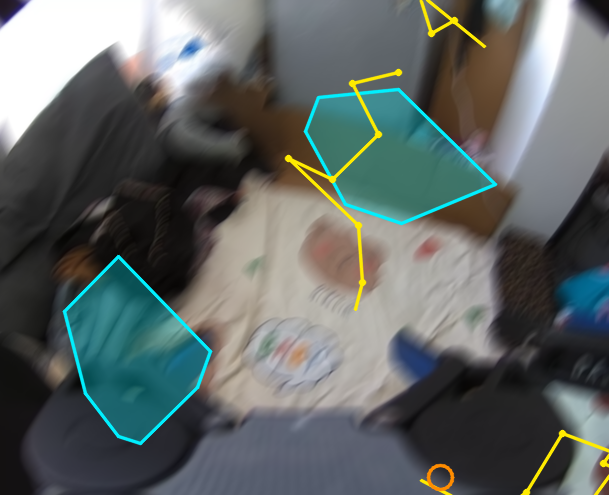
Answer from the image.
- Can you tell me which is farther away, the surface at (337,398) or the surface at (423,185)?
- The surface at (423,185)
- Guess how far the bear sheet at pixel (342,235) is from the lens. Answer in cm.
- 74.2 cm
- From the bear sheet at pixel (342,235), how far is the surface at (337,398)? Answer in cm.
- 41.7 cm
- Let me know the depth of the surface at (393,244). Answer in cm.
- 73.5 cm
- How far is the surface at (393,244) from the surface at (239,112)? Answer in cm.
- 66.8 cm
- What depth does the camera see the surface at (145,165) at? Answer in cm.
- 66.9 cm
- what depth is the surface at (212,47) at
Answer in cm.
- 63.4 cm
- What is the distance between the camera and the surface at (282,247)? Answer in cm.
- 71.0 cm
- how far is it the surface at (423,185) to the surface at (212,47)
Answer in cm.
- 78.3 cm
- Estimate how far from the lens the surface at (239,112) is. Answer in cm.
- 84.3 cm
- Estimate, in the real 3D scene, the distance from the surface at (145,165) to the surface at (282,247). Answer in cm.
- 45.7 cm
